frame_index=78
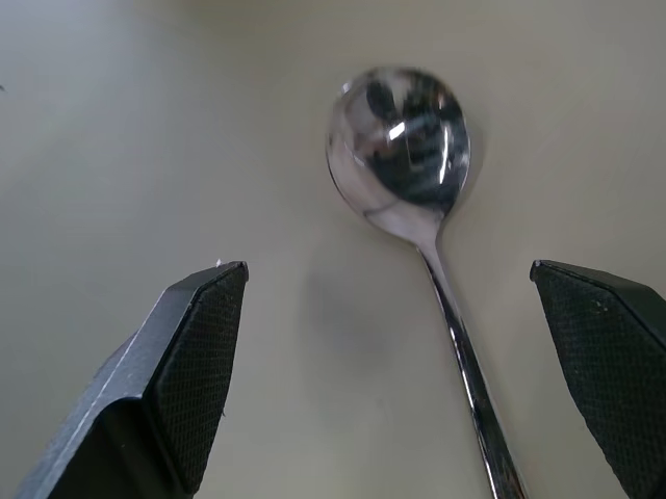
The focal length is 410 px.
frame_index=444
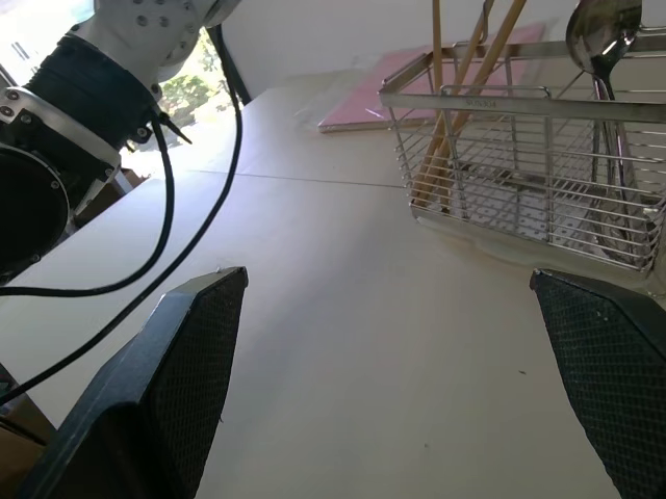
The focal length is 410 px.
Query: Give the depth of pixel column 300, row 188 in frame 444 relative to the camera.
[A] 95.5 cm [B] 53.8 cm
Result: [B] 53.8 cm
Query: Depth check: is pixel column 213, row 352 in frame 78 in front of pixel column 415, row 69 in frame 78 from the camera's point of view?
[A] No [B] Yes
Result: [B] Yes
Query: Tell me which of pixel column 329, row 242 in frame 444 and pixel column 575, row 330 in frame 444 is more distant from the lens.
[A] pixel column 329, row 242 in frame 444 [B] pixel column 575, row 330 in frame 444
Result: [A] pixel column 329, row 242 in frame 444
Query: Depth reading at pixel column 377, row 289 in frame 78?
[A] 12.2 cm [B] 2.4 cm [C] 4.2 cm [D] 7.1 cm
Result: [A] 12.2 cm
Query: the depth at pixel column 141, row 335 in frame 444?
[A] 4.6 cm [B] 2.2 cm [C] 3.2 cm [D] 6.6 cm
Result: [D] 6.6 cm
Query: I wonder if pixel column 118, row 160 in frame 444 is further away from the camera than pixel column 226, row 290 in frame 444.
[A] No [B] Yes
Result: [B] Yes
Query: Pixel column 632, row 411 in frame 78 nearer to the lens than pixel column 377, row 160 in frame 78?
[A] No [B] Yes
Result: [B] Yes
